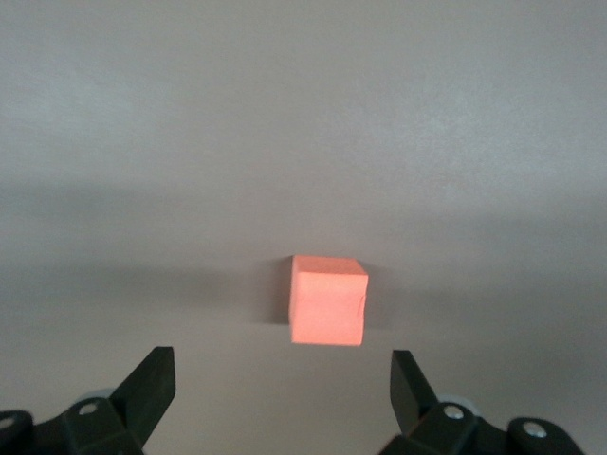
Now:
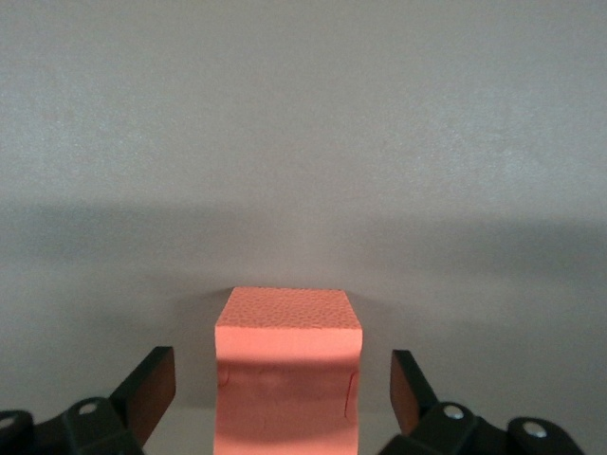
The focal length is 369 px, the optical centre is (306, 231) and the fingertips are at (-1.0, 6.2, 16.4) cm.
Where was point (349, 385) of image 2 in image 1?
[358, 303]
